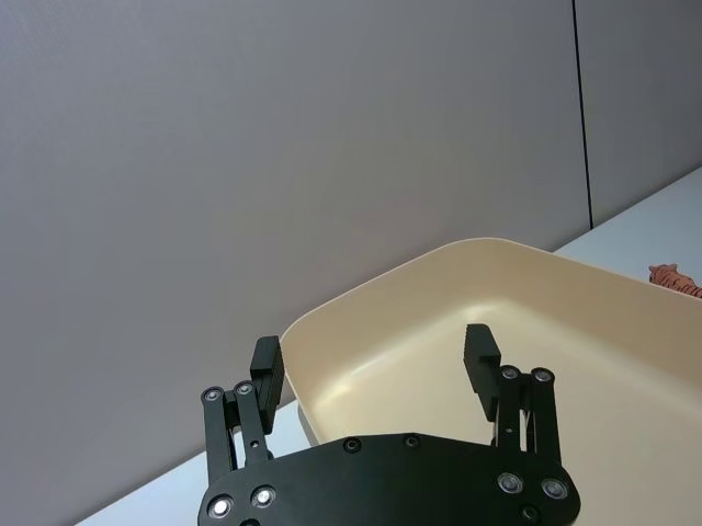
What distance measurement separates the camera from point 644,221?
0.541 meters

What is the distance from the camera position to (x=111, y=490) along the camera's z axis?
352mm

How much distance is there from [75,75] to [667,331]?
43.0 cm

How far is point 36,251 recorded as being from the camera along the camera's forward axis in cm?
28.4

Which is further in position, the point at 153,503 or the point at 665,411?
the point at 153,503

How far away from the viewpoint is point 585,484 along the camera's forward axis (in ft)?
0.872

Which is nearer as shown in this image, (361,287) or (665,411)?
(665,411)

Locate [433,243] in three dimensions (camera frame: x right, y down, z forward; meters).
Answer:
(0.087, -0.022, 0.448)

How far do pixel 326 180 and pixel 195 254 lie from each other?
0.408 ft

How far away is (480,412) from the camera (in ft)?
1.087

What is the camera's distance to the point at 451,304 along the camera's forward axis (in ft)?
1.454

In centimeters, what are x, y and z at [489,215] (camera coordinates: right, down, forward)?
(15.4, -5.5, 47.6)

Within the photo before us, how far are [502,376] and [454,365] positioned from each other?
0.232 meters

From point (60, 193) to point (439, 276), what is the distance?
1.064 feet

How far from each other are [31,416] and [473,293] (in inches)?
15.51

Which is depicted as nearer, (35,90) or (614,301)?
(35,90)

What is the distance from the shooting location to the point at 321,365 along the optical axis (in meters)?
0.391

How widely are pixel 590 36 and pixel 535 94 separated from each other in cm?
10.8

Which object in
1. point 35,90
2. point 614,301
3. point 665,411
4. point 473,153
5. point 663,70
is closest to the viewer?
point 35,90

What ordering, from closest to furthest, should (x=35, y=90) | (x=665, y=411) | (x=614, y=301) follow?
(x=35, y=90) → (x=665, y=411) → (x=614, y=301)

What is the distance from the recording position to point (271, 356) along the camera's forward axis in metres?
0.170

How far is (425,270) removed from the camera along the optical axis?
0.425m

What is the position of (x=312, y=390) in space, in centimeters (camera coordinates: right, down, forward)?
(-3.3, 10.9, 37.3)
